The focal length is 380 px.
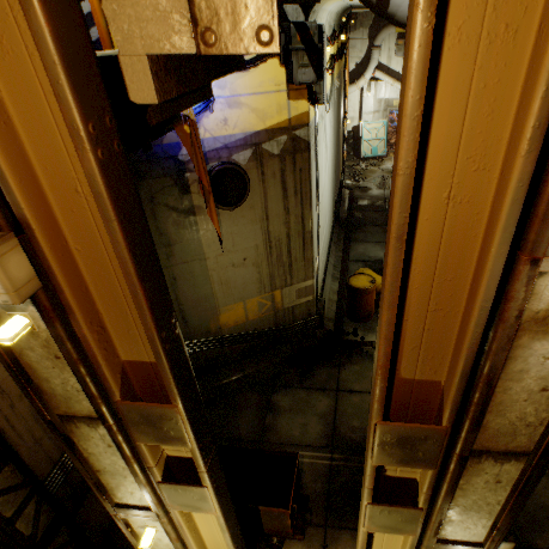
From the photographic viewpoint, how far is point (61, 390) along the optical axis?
9.34 ft

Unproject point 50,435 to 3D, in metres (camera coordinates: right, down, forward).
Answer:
(-3.32, 2.44, 5.90)

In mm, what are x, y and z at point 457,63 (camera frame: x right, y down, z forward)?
(675, -764, 1415)

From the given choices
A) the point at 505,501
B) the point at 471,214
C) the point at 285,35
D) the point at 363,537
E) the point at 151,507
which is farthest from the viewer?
the point at 285,35

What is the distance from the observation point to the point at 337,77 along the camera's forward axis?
13.7 metres

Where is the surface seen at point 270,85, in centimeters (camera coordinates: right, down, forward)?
(-2, -305, 662)

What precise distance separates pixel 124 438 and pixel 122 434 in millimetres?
51

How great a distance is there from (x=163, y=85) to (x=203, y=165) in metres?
3.42

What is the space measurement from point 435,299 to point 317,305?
24.6 feet

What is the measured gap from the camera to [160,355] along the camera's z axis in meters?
2.33

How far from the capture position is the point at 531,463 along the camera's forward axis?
2.27 m

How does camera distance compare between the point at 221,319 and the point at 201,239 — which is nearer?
the point at 201,239

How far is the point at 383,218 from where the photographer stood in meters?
16.3

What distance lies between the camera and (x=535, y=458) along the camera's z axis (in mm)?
2231

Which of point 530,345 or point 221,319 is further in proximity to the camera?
point 221,319

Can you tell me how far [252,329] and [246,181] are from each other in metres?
3.40

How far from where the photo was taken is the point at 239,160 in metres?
6.97

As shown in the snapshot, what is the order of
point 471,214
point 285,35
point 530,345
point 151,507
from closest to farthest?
point 471,214
point 530,345
point 151,507
point 285,35

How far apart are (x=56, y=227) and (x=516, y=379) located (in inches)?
103

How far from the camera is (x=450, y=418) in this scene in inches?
84.6

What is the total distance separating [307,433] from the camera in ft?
25.1

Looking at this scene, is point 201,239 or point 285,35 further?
point 201,239

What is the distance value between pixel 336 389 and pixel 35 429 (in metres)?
5.67
